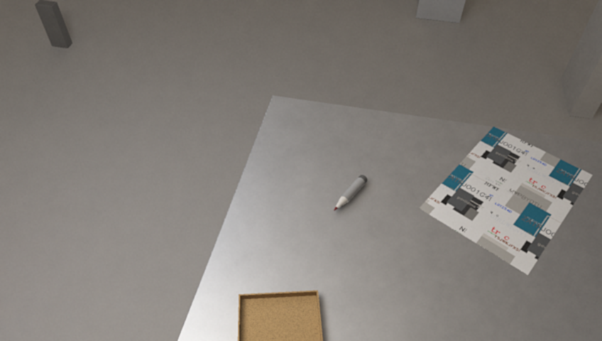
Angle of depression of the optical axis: 48 degrees
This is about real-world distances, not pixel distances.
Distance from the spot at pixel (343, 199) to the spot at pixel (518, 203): 0.328 m
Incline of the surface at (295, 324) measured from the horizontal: 0 degrees
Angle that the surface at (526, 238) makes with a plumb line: 90 degrees
